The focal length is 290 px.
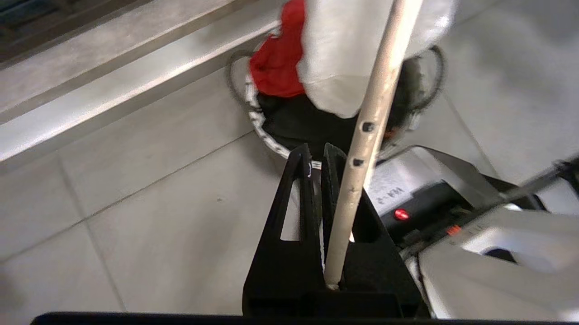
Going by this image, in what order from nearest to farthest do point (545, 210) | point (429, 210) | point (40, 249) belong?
point (545, 210)
point (429, 210)
point (40, 249)

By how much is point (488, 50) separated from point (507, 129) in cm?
29.0

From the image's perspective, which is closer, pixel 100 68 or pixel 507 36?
pixel 100 68

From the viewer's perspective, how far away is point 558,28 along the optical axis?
1040 millimetres

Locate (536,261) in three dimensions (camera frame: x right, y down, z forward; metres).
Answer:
(0.314, 0.121, 0.369)

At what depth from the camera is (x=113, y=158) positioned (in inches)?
36.69

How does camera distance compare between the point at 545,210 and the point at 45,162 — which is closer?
the point at 545,210

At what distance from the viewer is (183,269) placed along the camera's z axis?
34.67 inches

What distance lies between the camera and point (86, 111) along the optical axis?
0.86 m

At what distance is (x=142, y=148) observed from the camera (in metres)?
0.94

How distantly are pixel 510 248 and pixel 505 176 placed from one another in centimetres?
69.1

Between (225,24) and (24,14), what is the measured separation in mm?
446

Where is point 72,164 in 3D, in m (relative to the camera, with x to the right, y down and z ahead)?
(-0.691, -0.009, 0.923)

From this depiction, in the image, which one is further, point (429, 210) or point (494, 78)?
point (494, 78)

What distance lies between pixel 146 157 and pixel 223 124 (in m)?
0.27

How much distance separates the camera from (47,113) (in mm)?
791

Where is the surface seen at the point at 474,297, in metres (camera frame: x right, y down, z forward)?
(0.210, 0.149, 0.330)

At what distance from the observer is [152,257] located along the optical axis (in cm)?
88.4

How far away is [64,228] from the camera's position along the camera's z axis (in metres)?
0.89

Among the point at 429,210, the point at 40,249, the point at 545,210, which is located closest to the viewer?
the point at 545,210

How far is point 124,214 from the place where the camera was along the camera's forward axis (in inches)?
35.58

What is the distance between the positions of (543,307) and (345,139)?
430 mm

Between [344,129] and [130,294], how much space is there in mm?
782
